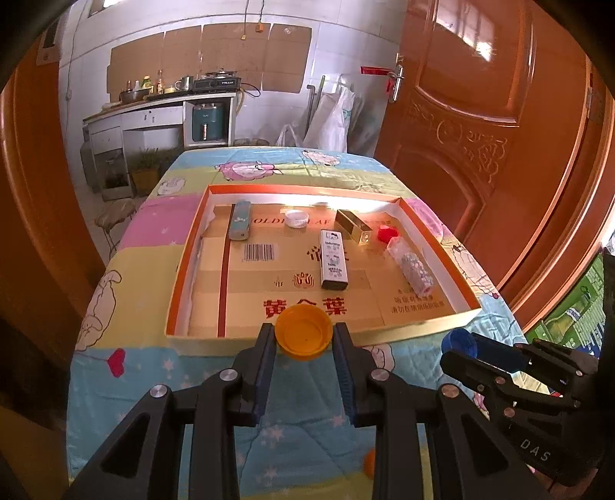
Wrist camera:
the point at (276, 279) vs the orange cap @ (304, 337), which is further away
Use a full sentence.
Out of the point at (276, 279) and the orange cap @ (304, 337), the one further from the camera is the point at (276, 279).
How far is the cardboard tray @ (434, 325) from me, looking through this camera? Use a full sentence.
The distance between the camera and the cardboard tray @ (434, 325) comes out to 193 millimeters.
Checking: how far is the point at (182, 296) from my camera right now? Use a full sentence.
The distance between the camera and the point at (182, 296) comes out to 181 millimeters.
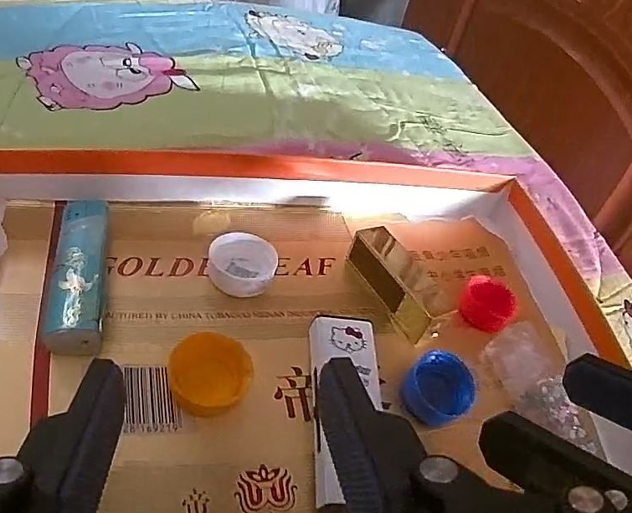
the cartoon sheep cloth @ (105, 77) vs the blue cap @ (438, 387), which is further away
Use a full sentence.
Out of the cartoon sheep cloth @ (105, 77) and the blue cap @ (438, 387), the one further from the camera is the cartoon sheep cloth.
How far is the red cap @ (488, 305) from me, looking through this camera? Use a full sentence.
The distance between the camera and the red cap @ (488, 305) comes out to 252 millimeters.
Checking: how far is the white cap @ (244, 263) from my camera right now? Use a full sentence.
The distance between the camera and the white cap @ (244, 263) comes out to 220 millimeters.
